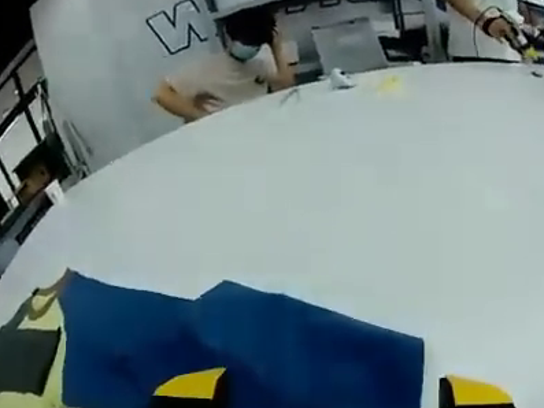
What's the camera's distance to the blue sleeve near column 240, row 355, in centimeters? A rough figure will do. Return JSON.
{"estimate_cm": 15}

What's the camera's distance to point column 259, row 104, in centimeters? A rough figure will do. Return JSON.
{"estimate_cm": 80}

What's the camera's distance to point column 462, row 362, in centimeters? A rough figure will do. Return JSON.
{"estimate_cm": 11}

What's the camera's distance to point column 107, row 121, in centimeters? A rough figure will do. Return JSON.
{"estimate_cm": 226}

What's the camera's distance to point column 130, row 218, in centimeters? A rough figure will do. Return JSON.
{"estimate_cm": 43}

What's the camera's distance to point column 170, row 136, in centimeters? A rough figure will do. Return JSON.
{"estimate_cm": 89}

